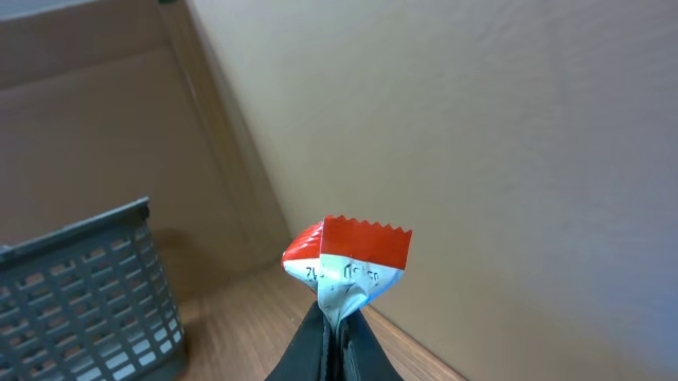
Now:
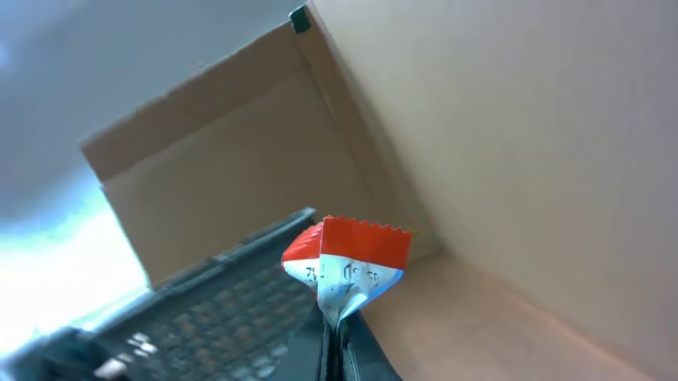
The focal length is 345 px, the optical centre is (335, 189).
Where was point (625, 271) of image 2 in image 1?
[424, 269]
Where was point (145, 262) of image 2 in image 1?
out of view
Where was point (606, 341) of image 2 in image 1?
[411, 334]
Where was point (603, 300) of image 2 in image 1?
[410, 296]
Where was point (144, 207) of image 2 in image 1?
out of view
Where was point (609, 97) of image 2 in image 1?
[416, 108]
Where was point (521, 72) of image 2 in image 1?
[355, 76]
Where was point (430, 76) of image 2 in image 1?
[285, 72]
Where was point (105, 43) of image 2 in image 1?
out of view
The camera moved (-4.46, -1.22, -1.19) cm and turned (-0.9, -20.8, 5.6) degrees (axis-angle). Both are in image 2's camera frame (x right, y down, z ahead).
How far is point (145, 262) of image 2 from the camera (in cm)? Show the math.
Same point in image 1: out of view, so can't triangulate
Depth ≈ 101.2 cm
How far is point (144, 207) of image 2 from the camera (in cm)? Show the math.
Same point in image 1: out of view, so can't triangulate
Depth ≈ 99.4 cm
